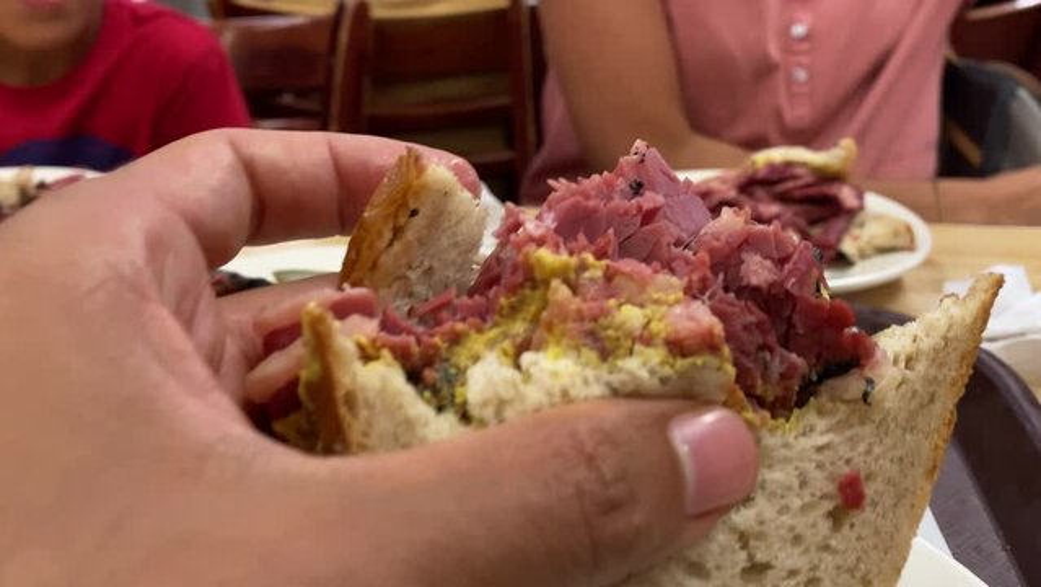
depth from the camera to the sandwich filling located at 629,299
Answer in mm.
Around 284 mm
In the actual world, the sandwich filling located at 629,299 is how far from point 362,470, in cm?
Around 5.2 cm
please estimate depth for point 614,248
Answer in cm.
Around 29.4 cm
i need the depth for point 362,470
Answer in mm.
Around 260 mm
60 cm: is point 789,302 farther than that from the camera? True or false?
False
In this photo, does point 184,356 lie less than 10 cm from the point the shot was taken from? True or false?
False
